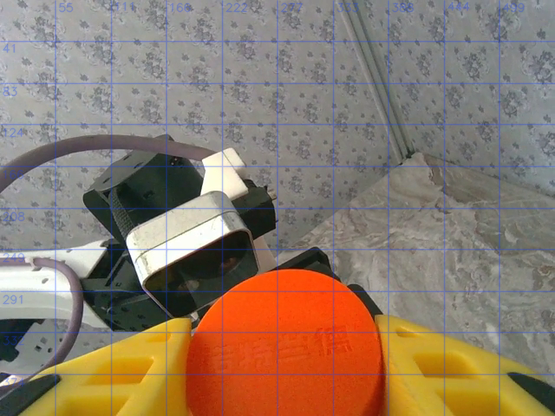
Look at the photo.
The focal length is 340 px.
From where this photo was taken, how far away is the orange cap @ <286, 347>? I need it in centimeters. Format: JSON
{"estimate_cm": 7.7}
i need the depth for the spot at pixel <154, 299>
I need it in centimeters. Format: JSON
{"estimate_cm": 12.3}
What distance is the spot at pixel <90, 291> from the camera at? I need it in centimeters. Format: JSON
{"estimate_cm": 25.5}
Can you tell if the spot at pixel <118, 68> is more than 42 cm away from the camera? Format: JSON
{"estimate": true}
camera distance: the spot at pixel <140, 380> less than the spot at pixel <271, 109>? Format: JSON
{"estimate": true}
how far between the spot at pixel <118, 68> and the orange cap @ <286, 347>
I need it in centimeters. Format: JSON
{"estimate_cm": 68.8}
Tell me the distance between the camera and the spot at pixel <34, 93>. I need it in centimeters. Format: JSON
{"estimate_cm": 59.3}
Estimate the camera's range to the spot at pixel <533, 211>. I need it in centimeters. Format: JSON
{"estimate_cm": 57.1}
